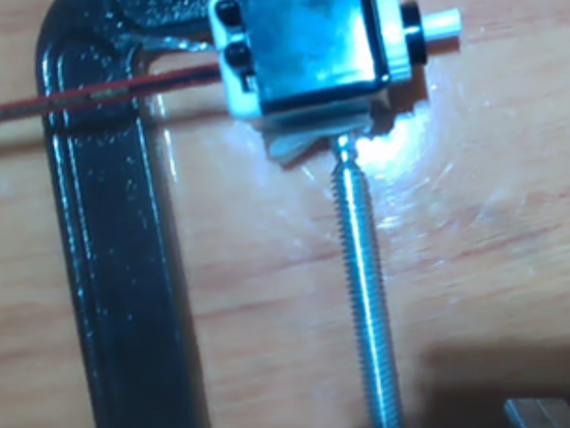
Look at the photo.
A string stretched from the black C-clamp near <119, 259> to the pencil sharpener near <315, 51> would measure 13.8 cm.
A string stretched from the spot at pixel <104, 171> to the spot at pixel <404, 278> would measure 13.9 cm.
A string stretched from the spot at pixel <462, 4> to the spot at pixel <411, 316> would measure 14.1 cm.
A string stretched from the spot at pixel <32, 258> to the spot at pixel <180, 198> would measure 7.1 cm.
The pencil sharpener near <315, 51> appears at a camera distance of 29.9 cm.
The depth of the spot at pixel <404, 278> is 37.7 cm.
